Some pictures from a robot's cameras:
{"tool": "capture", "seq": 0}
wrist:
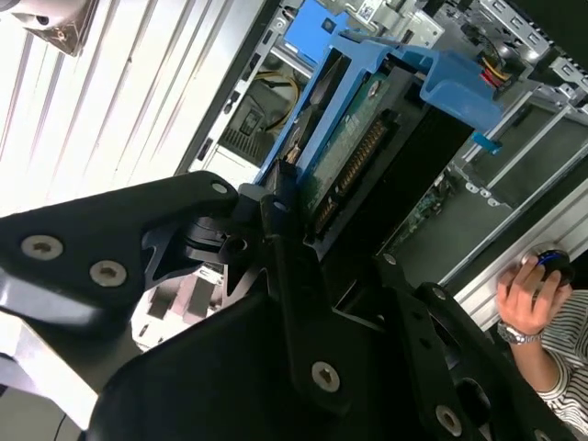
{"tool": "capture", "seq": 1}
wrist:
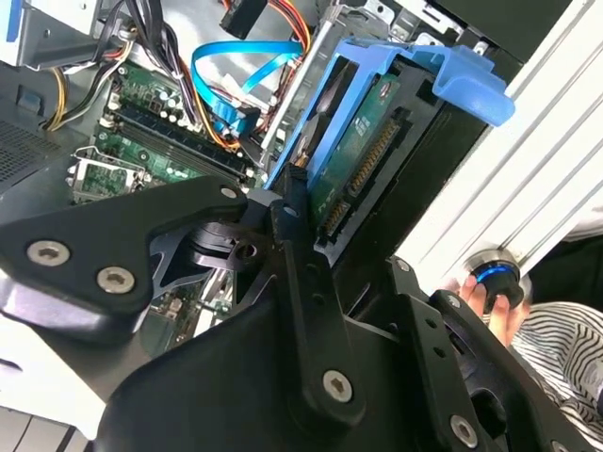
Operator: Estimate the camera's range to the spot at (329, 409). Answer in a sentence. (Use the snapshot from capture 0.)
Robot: The image puts the spot at (329, 409) at a depth of 6.0 cm.
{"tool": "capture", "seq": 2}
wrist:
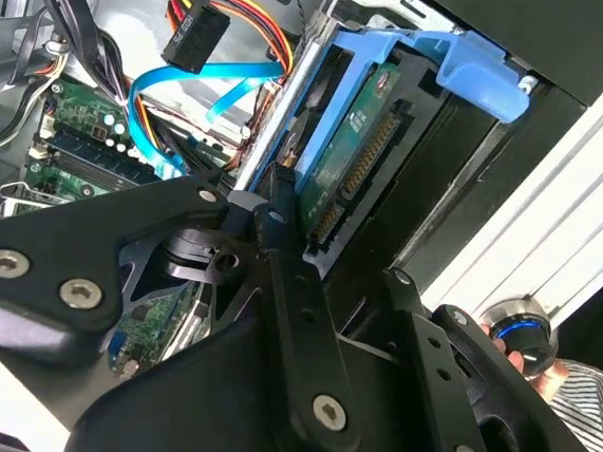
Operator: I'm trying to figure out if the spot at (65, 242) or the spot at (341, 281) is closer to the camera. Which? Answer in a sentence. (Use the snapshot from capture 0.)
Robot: Measured from the camera, the closer of the spot at (65, 242) and the spot at (341, 281) is the spot at (65, 242).
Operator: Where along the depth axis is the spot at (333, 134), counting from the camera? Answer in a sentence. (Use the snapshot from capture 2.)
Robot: In camera coordinates, the spot at (333, 134) has a depth of 13.8 cm.
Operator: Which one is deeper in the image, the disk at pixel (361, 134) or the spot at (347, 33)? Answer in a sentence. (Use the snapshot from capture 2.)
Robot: Comparing the spot at (347, 33) with the disk at pixel (361, 134), the object at greater depth is the spot at (347, 33).
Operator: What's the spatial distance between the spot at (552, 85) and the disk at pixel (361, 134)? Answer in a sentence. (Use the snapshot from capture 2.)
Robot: The disk at pixel (361, 134) lies at a distance from the spot at (552, 85) of about 9.7 cm.
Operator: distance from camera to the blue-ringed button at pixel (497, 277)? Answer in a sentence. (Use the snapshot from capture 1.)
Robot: Measured from the camera, the blue-ringed button at pixel (497, 277) is 44.5 cm away.
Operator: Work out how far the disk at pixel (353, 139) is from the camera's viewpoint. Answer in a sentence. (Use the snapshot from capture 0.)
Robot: The z-distance from the camera to the disk at pixel (353, 139) is 11.8 cm.
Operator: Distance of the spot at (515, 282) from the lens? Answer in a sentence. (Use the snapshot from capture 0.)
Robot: Measured from the camera, the spot at (515, 282) is 62.1 cm away.
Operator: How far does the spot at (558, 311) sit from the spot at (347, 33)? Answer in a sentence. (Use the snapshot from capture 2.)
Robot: In the real scene, the spot at (347, 33) and the spot at (558, 311) are separated by 41.4 cm, point to point.
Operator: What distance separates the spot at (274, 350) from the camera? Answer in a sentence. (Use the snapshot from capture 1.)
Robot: The spot at (274, 350) sits 7.3 cm from the camera.
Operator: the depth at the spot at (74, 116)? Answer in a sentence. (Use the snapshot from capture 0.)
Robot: The z-distance from the camera to the spot at (74, 116) is 51.7 cm.
